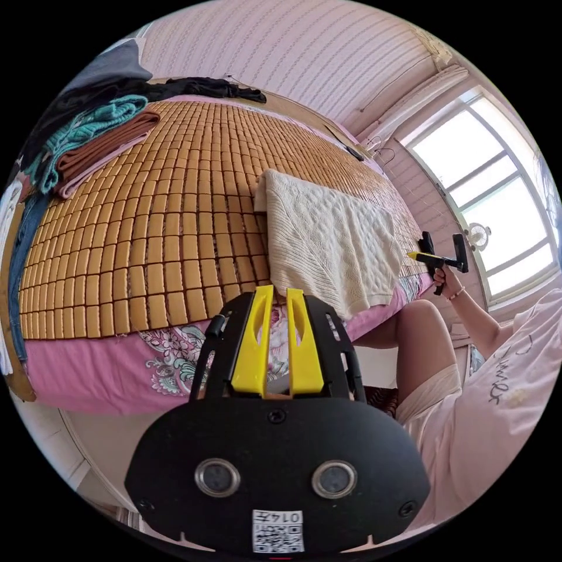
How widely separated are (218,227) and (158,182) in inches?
5.80

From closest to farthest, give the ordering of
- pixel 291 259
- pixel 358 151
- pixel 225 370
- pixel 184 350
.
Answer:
1. pixel 225 370
2. pixel 184 350
3. pixel 291 259
4. pixel 358 151

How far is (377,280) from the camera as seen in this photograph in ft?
1.219

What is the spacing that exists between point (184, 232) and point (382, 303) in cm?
43.7

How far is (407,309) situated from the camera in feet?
1.520

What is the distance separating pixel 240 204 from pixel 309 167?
13.22 inches

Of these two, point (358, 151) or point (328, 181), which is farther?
point (358, 151)

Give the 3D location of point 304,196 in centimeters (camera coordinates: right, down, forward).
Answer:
(3.9, -17.1, 28.6)

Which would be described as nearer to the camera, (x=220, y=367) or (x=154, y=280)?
(x=220, y=367)

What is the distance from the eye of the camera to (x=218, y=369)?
0.212ft

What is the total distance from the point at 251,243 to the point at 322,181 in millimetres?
375

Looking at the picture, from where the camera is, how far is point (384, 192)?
2.696ft

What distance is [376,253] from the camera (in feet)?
1.277

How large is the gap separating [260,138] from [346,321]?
0.561 meters

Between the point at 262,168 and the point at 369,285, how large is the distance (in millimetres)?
365

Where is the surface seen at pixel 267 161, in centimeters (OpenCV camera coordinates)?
(-4.2, -31.6, 34.8)

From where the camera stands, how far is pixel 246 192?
0.893 ft

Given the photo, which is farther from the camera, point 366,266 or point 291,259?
point 366,266

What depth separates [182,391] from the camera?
150mm

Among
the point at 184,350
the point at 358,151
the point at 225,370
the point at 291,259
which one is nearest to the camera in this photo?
the point at 225,370

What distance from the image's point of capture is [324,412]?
46mm

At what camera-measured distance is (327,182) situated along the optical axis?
464 mm

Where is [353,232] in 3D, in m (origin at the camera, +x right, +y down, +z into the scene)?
(0.160, -0.124, 0.351)
